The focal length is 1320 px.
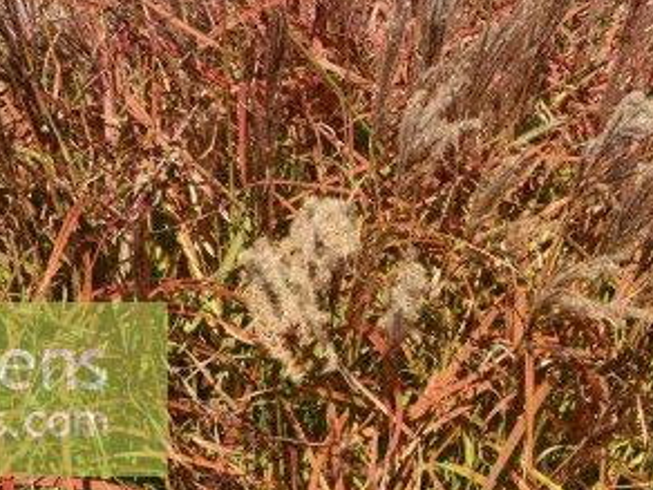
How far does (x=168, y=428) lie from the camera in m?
1.90

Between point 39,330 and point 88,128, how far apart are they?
1.02ft

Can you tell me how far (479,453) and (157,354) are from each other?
477mm

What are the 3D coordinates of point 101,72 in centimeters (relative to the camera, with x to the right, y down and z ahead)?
(-33, -26, 208)

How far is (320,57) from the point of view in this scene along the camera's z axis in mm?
2003

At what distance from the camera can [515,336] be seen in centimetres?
178

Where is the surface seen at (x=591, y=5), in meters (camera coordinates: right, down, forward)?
(0.42, -0.38, 2.09)

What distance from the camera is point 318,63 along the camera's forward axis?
1.93 m

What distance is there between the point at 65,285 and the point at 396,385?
1.88 ft

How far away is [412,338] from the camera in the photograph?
183cm

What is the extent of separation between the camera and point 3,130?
1.93 m

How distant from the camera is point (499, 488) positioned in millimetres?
1826

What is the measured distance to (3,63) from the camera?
193 cm

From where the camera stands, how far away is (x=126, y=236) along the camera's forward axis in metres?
1.99

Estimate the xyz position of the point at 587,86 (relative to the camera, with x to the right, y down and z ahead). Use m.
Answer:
(0.43, -0.26, 2.14)

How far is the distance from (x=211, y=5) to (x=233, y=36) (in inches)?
2.8

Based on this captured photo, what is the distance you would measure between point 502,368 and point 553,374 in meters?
0.08

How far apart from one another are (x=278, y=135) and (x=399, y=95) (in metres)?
0.20
